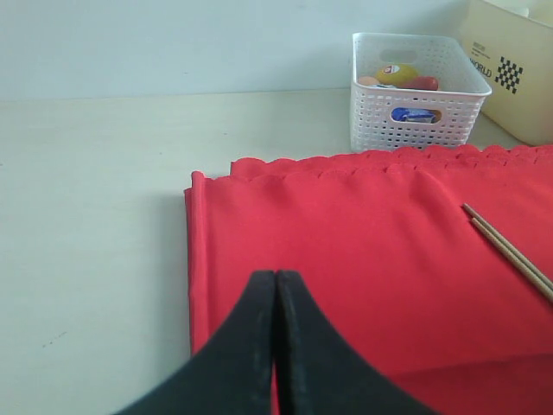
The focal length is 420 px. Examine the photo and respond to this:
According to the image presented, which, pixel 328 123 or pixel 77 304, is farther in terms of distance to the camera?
pixel 328 123

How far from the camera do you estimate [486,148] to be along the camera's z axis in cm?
50.0

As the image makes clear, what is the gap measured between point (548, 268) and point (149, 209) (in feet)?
1.184

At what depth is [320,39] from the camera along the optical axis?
62.7cm

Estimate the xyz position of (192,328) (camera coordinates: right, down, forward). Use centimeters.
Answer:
(-5.8, 9.8, 29.8)

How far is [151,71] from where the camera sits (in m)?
0.618

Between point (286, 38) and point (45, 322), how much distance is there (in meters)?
0.474

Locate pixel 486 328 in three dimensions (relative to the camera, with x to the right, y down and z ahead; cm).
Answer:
(15.1, 10.1, 30.8)

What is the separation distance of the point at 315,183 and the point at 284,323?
359mm

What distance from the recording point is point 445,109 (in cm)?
46.8

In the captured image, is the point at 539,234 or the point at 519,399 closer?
the point at 519,399

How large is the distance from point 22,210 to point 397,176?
1.249 ft

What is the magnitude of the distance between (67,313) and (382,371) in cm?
23.2

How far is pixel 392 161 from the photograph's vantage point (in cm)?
47.8

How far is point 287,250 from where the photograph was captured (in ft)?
1.203

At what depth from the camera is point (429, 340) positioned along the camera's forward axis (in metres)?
0.300

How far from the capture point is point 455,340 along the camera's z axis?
0.300 metres

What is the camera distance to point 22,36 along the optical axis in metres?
0.564

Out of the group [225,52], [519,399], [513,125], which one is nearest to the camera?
[519,399]

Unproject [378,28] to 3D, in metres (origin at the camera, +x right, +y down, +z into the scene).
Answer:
(0.152, -0.235, 0.631)

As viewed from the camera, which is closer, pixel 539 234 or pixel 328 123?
pixel 539 234

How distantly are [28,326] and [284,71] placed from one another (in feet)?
1.564

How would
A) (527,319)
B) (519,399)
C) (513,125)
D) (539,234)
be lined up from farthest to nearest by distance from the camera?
1. (513,125)
2. (539,234)
3. (527,319)
4. (519,399)
